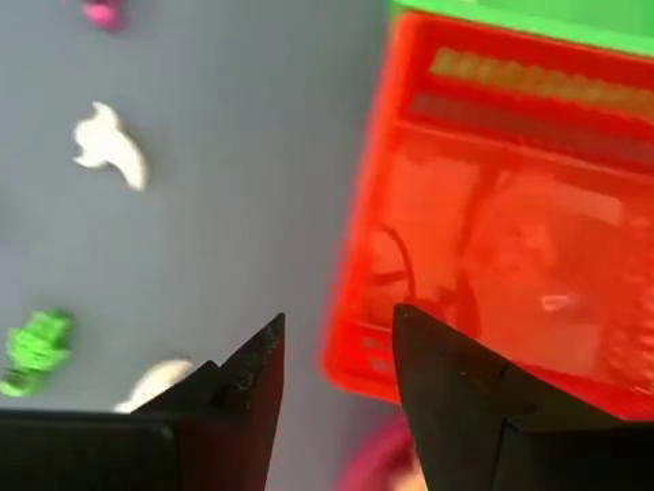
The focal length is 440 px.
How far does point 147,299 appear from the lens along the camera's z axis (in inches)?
6.85

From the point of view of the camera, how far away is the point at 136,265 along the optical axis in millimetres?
175

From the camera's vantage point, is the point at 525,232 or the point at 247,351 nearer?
the point at 247,351

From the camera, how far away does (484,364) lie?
74 millimetres

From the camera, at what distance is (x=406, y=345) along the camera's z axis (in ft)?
0.302

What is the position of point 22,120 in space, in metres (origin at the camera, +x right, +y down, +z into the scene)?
(-0.129, -0.053, 0.175)

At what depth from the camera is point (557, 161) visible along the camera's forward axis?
0.188 m

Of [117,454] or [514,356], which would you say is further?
[514,356]

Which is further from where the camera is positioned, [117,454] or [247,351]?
[247,351]

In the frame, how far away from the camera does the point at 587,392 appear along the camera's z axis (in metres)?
0.172

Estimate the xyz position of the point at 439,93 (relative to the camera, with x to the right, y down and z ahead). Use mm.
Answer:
(40, -55, 164)

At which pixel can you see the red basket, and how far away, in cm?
(529, 246), 18.5 cm

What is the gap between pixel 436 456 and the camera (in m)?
0.081

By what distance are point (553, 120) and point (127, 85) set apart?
0.554ft

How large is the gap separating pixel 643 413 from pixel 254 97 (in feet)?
0.624

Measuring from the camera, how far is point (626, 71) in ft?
0.458

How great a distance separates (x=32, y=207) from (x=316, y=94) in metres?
0.128

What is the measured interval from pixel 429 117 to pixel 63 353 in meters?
0.173
